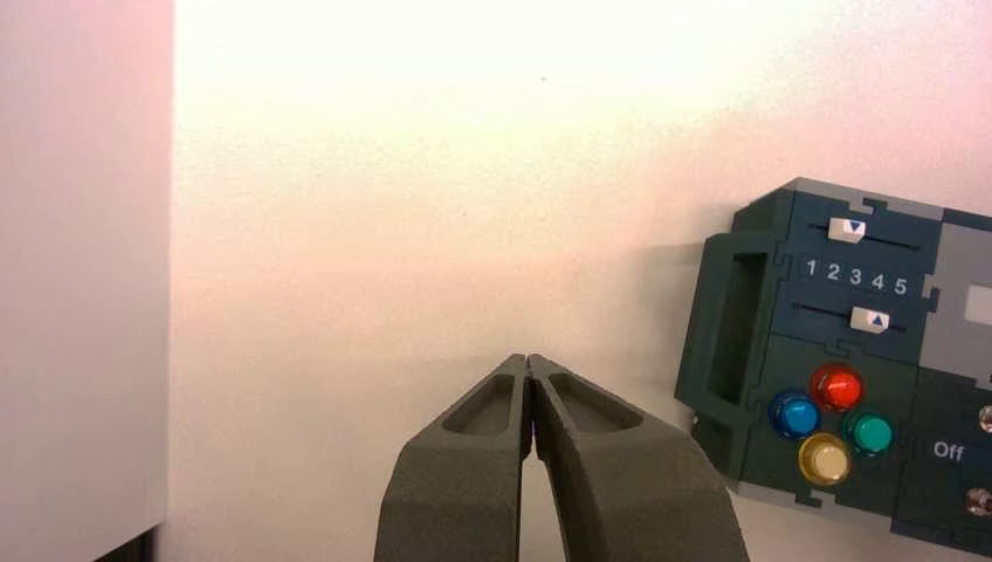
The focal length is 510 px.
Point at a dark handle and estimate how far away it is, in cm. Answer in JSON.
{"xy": [728, 329], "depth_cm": 37.2}
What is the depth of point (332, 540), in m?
0.425
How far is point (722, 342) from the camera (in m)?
0.372
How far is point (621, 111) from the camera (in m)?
0.444
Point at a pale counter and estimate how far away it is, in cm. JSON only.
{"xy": [352, 294], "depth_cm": 44.1}
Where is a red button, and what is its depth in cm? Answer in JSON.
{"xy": [837, 388], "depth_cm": 32.1}
